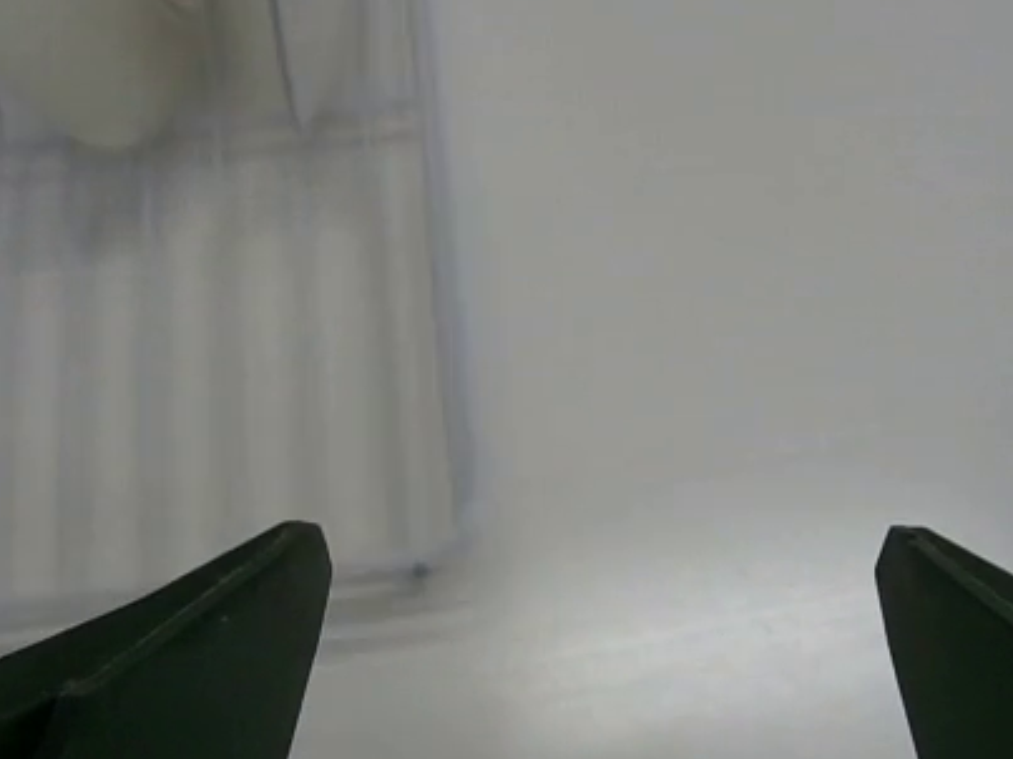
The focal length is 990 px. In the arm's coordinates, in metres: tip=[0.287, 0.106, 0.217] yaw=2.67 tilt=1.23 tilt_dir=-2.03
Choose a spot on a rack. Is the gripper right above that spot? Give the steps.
Rack: at (76, 365)
Where the gripper would land: (614, 696)
Error right in the image ≈ -0.215 m
Error up in the image ≈ 0.128 m
Image right, in the arm's axes = (cos(yaw), sin(yaw)) = (cos(2.67), sin(2.67)) = (-0.891, 0.454)
Image up, in the arm's axes = (-sin(yaw), cos(yaw)) = (-0.454, -0.891)
Move = error right × image right + error up × image up = -0.215 × (-0.891, 0.454) + 0.128 × (-0.454, -0.891) = (0.133, -0.212) m
Goal = tip + move = (0.287, 0.106) + (0.133, -0.212) = (0.420, -0.106) m
Length of the move = √(0.133² + (-0.212)²) = 0.250 m
Lined up (within 0.02 m)? 0.250 ≥ 0.02, so no
